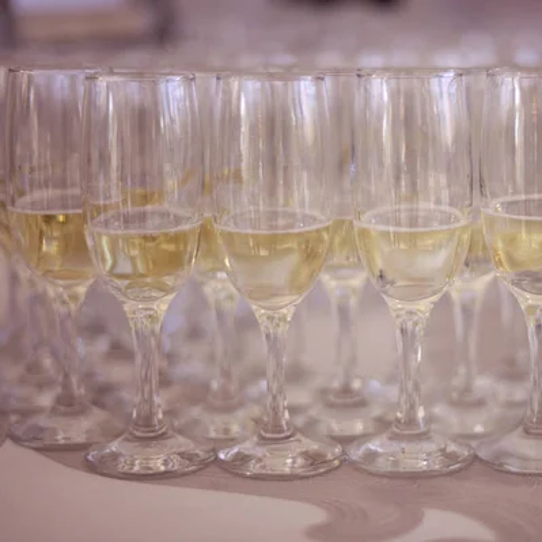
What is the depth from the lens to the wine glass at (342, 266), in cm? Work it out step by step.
Opposite edges: (347, 72), (344, 438)
True size across the line of sight ≈ 19.2 cm
Size in the image = sqrt((347 - 344)^2 + (438 - 72)^2) = 366 px
Focal length ≈ 2250 px
Distance = focal length * true size / size in the image = 2250 * 19.2 / 366 = 118.0 cm
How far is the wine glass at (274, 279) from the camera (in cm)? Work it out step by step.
Opposite edges: (274, 72), (284, 477)
True size across the line of sight ≈ 18.8 cm
Size in the image = sqrt((284 - 274)^2 + (477 - 72)^2) = 405 px
Distance = focal length * true size / size in the image = 2250 * 18.8 / 405 = 104.4 cm
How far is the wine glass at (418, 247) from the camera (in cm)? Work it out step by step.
Opposite edges: (410, 73), (410, 474)
True size across the line of sight ≈ 18.7 cm
Size in the image = 474 - 73 = 401 px
Distance = focal length * true size / size in the image = 2250 * 18.7 / 401 = 104.9 cm
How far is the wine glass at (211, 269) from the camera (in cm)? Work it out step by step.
Opposite edges: (227, 73), (206, 439)
True size across the line of sight ≈ 19.2 cm
Size in the image = sqrt((227 - 206)^2 + (439 - 73)^2) = 367 px
Distance = focal length * true size / size in the image = 2250 * 19.2 / 367 = 117.7 cm
